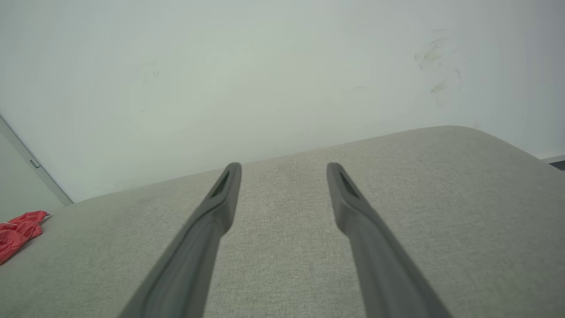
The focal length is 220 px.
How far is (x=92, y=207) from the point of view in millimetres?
519

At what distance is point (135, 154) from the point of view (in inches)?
29.42

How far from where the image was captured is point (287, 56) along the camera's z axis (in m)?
0.571

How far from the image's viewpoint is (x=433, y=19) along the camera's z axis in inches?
20.02

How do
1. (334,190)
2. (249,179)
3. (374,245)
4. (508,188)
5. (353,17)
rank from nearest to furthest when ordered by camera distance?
(374,245)
(334,190)
(508,188)
(249,179)
(353,17)

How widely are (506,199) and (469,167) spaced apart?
7.3 centimetres

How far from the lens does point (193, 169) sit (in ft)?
2.477

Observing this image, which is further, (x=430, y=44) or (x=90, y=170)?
(x=90, y=170)

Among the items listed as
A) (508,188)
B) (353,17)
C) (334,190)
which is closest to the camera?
(334,190)

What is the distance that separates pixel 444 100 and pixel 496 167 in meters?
0.372

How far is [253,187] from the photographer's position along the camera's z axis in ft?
1.275

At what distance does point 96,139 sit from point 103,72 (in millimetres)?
247

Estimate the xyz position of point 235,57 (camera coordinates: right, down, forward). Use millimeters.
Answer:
(-122, -266, 581)

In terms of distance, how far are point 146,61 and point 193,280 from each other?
71.5cm

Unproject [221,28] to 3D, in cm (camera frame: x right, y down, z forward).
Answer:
(-15.3, -32.8, 55.3)

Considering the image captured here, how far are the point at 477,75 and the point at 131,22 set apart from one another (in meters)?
0.936

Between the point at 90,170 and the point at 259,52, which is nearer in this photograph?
the point at 259,52

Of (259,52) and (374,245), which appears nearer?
(374,245)

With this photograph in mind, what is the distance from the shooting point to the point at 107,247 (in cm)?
34.1

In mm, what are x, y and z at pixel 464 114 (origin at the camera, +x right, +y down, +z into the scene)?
(526, -119, 604)

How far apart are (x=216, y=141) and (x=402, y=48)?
23.18 inches

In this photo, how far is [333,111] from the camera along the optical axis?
0.628 meters

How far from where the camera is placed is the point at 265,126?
66.3 cm
